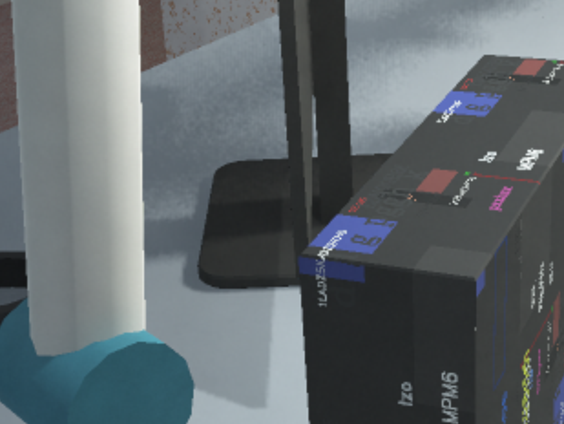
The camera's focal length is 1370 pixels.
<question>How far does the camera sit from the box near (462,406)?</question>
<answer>40.9 cm</answer>
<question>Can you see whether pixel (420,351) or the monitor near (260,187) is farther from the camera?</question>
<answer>the monitor near (260,187)</answer>
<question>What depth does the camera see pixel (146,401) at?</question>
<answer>66.1 cm</answer>
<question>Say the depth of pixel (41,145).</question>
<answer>61.7 cm</answer>
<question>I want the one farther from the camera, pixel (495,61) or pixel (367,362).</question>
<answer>pixel (495,61)</answer>
